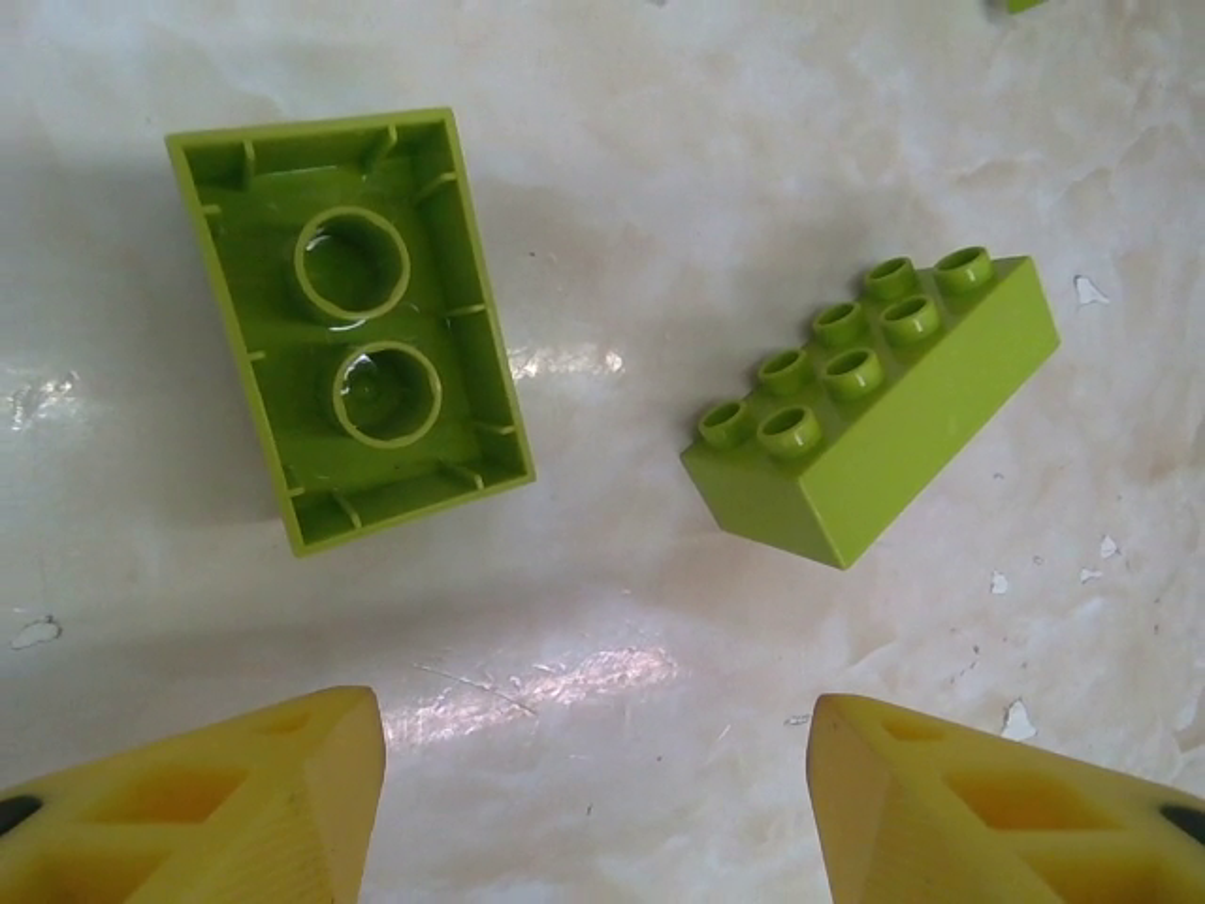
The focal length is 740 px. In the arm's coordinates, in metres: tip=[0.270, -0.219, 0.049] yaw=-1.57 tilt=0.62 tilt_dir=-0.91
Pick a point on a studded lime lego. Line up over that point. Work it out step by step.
Studded lime lego: pixel (804, 466)
Where the gripper would land: (492, 644)
Gap right in the image: about 0.038 m
Gap up in the image: about 0.032 m
Image right, in the arm's axes = (cos(yaw), sin(yaw)) = (cos(-1.57), sin(-1.57)) = (0.001, -1.000)
Image up, in the arm's axes = (-sin(yaw), cos(yaw)) = (1.000, 0.001)
Move = gap right * image right + gap up * image up = 0.038 * (0.001, -1.000) + 0.032 * (1.000, 0.001) = (0.032, -0.038) m
Goal = tip + move = (0.270, -0.219) + (0.032, -0.038) = (0.302, -0.257) m
Distance to move = sqrt(0.032^2 + (-0.038)^2) = 0.050 m
Lined up to begin with (within 0.02 m)? 0.050 >= 0.02, so no
